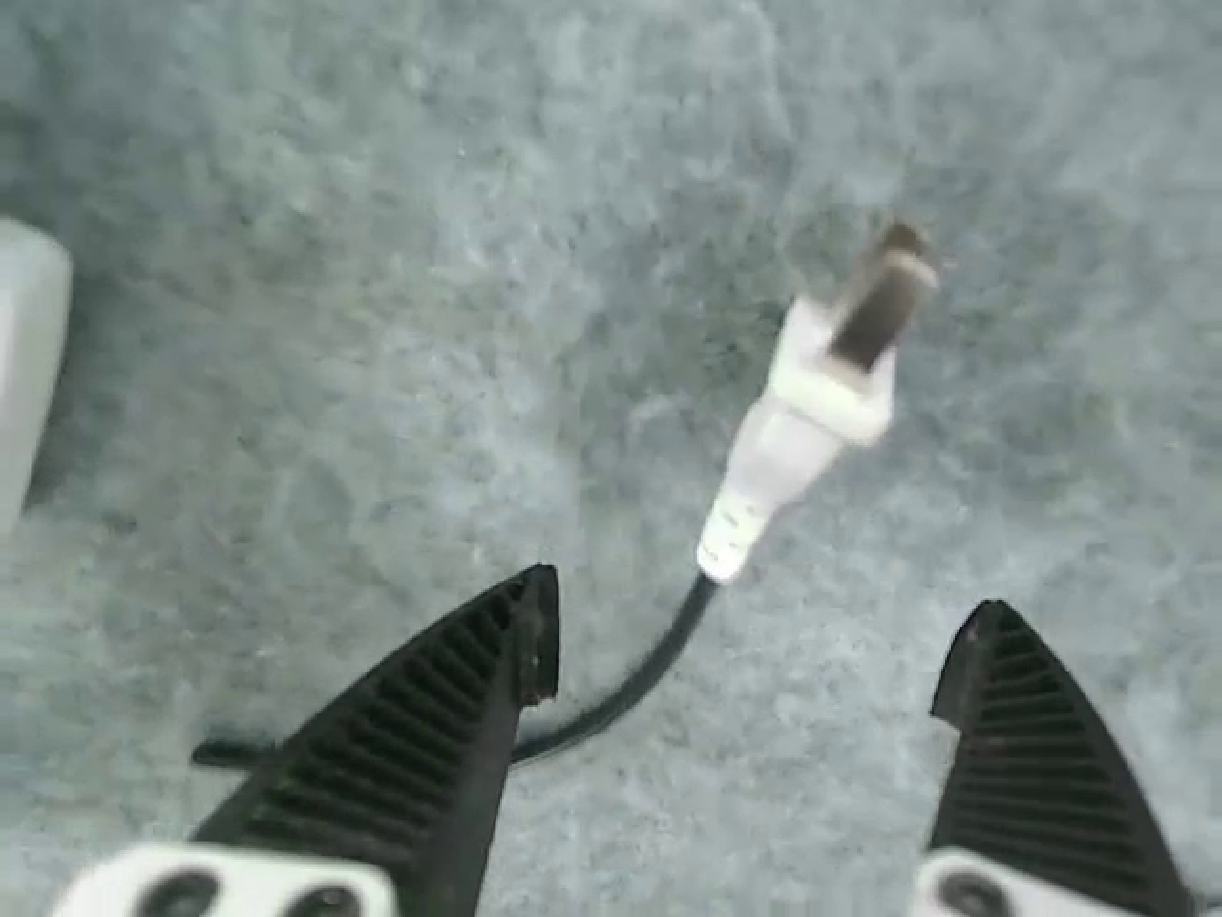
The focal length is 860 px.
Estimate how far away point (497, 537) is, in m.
0.135
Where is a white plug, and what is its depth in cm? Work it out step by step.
Position in the image: (825, 402)
Endpoints: (766, 384), (880, 433)
Apparent size = sqrt((880 - 766)**2 + (433 - 384)**2) = 124 px
Physical size ~ 1.5 cm
Depth = focal length * physical size / apparent size = 860 * 1.5 / 124 = 10.4 cm
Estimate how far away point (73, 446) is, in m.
0.125
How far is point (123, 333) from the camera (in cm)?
11.5
